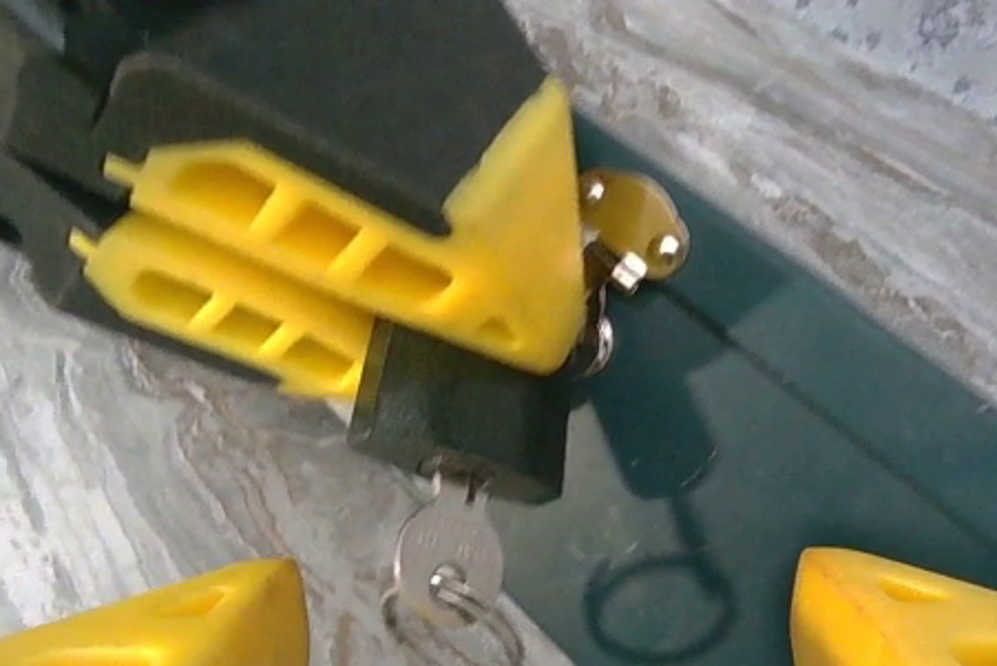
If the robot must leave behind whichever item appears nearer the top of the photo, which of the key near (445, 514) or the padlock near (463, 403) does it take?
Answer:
the key
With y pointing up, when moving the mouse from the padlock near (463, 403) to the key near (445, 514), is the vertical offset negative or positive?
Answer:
negative
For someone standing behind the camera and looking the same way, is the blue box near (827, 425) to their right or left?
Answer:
right
